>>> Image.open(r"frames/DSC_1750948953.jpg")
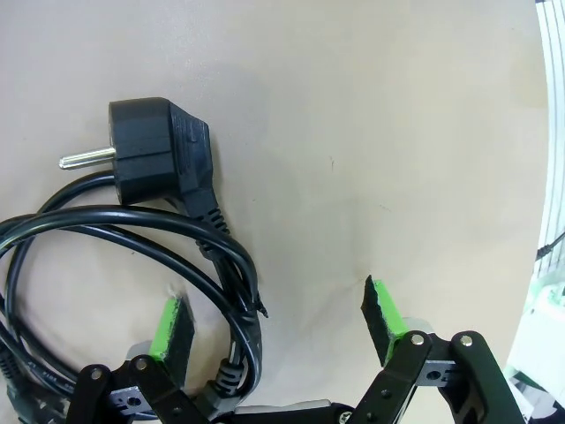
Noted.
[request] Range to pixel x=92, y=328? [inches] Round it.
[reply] I'd estimate 6 inches.
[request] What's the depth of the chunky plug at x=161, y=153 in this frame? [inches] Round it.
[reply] I'd estimate 4 inches.
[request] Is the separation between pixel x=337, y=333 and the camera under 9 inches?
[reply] yes
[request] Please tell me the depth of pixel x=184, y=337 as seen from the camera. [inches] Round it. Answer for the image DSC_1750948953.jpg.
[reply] It's 5 inches away.
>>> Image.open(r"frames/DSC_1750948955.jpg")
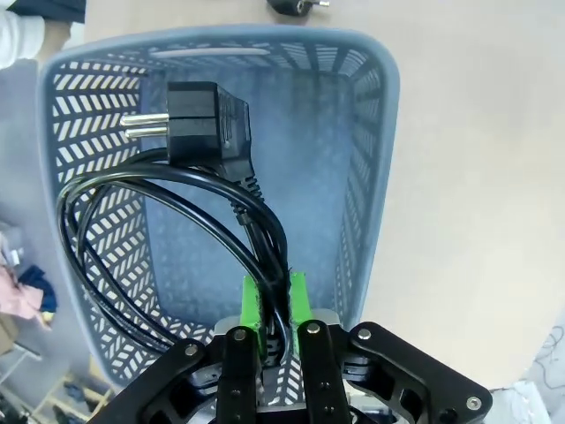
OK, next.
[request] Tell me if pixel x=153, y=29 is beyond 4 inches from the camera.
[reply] yes
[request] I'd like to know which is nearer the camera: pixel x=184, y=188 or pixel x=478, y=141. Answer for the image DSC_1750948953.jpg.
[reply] Pixel x=184, y=188, I think.
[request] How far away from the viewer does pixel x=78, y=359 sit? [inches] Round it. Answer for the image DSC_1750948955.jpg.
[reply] 81 inches from the camera.
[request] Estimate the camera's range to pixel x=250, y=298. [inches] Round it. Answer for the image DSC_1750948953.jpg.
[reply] Looks like 5 inches.
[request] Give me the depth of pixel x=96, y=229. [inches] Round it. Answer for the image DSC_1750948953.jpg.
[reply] The camera is 4 inches from pixel x=96, y=229.
